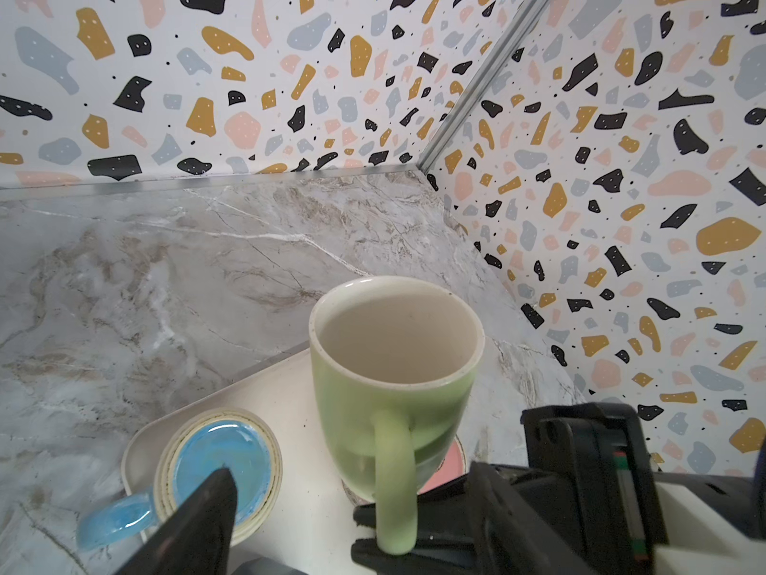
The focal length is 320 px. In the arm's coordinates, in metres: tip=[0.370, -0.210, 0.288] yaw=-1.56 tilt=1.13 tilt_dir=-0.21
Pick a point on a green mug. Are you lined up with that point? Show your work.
Green mug: at (391, 393)
Spot straight below the gripper: (223, 531)
Offset right in the picture: about 0.019 m
Offset up in the picture: about 0.032 m
Picture right, in the arm's axes = (cos(yaw), sin(yaw)) = (cos(-1.56), sin(-1.56)) = (0.011, -1.000)
Picture up, in the arm's axes = (-sin(yaw), cos(yaw)) = (1.000, 0.011)
Move = offset right * picture right + offset up * picture up = 0.019 * (0.011, -1.000) + 0.032 * (1.000, 0.011) = (0.032, -0.019) m
Goal = tip + move = (0.370, -0.210) + (0.032, -0.019) = (0.402, -0.229) m
Distance to move = sqrt(0.032^2 + (-0.019)^2) = 0.037 m
Lined up (within 0.02 m)? 0.037 >= 0.02, so no
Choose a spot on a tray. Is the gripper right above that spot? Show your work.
Tray: at (292, 383)
Spot straight below the gripper: (223, 531)
Offset right in the picture: about 0.051 m
Offset up in the picture: about 0.139 m
Picture right, in the arm's axes = (cos(yaw), sin(yaw)) = (cos(-1.56), sin(-1.56)) = (0.011, -1.000)
Picture up, in the arm's axes = (-sin(yaw), cos(yaw)) = (1.000, 0.011)
Move = offset right * picture right + offset up * picture up = 0.051 * (0.011, -1.000) + 0.139 * (1.000, 0.011) = (0.140, -0.049) m
Goal = tip + move = (0.370, -0.210) + (0.140, -0.049) = (0.510, -0.259) m
Distance to move = sqrt(0.140^2 + (-0.049)^2) = 0.148 m
Lined up (within 0.02 m)? 0.148 >= 0.02, so no
